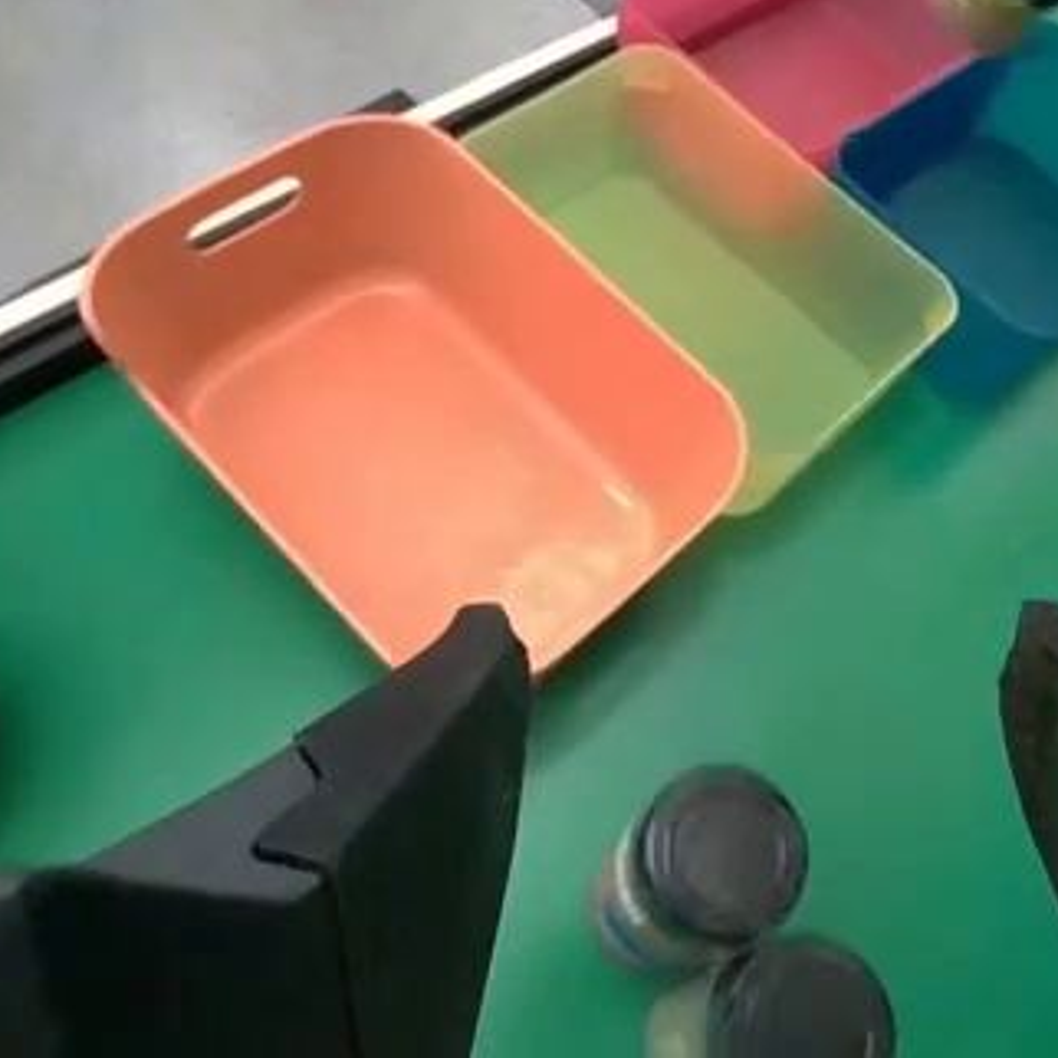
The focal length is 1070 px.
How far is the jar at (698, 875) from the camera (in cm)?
26.8
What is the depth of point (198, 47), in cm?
159.5
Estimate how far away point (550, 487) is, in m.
0.425
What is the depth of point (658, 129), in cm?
49.2
